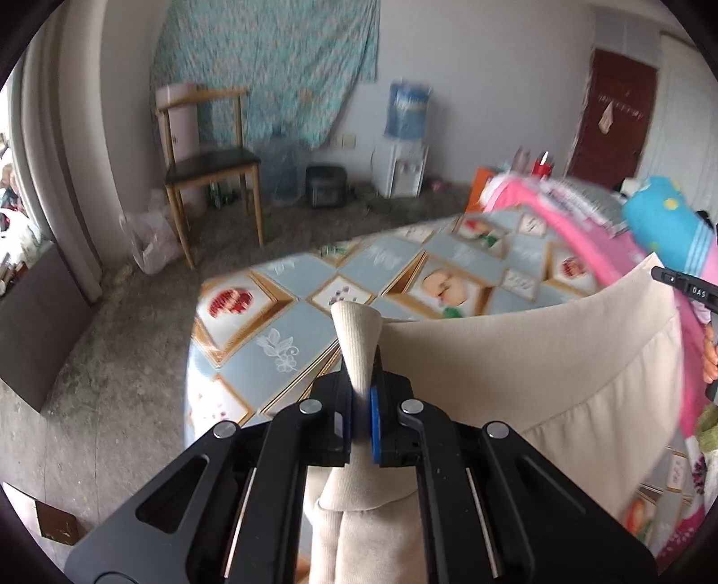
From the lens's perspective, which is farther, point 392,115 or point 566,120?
point 566,120

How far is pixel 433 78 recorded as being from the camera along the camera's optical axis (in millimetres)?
1427

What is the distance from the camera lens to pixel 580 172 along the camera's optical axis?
7.039 ft

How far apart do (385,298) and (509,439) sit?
303 millimetres

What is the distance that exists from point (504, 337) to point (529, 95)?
2588 mm

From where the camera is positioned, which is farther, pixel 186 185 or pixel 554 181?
pixel 186 185

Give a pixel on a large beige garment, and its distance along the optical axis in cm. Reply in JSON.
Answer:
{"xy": [529, 373], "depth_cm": 14.0}

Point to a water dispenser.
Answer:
[405,149]

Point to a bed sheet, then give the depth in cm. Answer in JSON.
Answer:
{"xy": [322, 291], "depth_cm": 36.2}

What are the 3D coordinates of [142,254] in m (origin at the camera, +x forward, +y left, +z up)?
(0.948, 0.982, 0.143)

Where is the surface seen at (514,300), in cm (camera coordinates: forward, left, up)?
(38.0, -23.7, -2.2)

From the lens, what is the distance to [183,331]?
0.825 meters

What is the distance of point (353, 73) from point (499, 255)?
1.527 m

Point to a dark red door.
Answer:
[615,117]

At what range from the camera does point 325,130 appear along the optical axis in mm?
1491

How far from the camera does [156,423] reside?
57.0cm

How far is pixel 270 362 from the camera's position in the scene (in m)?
0.275

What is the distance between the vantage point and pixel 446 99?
1.549 m

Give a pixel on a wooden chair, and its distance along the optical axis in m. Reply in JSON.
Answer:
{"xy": [210, 162], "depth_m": 0.938}

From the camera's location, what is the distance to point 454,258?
0.441 meters

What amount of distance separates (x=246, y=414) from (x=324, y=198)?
1396mm

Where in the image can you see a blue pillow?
[667,228]
